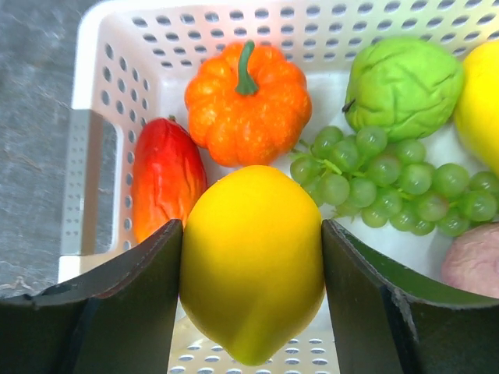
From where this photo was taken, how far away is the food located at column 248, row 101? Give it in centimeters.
Roughly 20.2 cm from the viewpoint.

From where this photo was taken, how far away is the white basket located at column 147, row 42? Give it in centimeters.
Roughly 22.1 cm from the viewpoint.

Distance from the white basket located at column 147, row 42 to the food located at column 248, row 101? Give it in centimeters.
Best guess: 8.2 cm.

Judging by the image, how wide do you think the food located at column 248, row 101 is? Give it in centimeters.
I'd say 7.7 cm.

